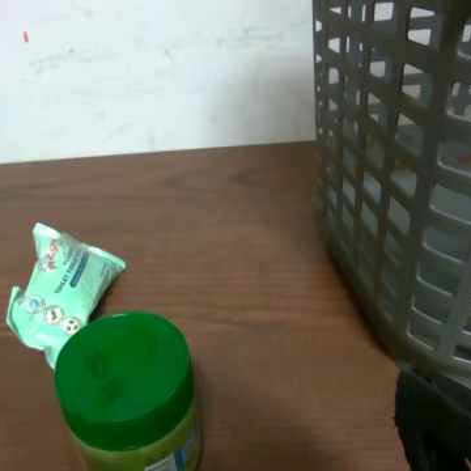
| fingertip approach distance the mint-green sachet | 221 millimeters |
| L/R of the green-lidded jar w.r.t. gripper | left |
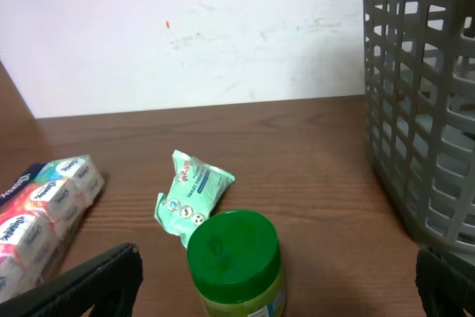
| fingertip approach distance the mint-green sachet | 220 millimeters |
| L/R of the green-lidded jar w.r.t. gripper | left |
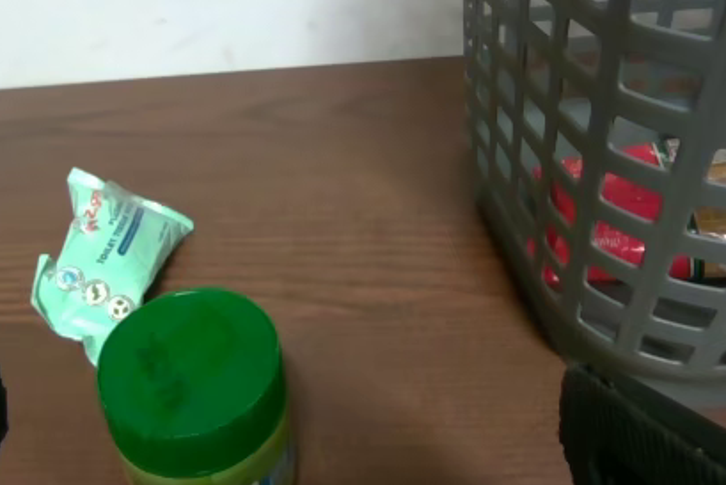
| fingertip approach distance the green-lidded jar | 84 millimeters |
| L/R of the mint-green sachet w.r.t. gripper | left |
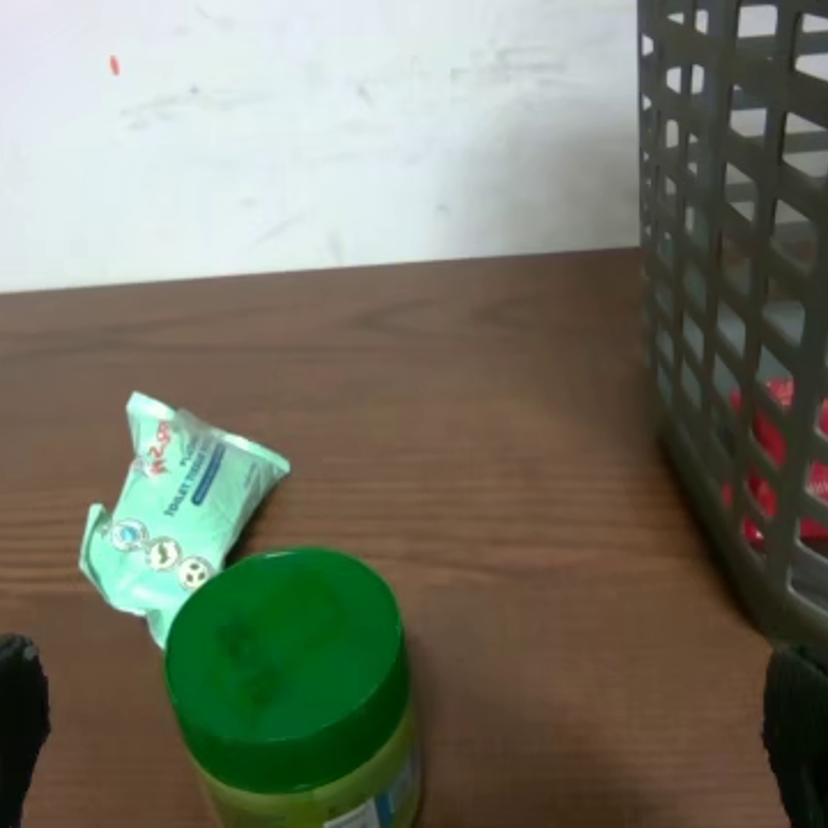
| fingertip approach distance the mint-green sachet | 220 millimeters |
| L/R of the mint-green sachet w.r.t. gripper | left |
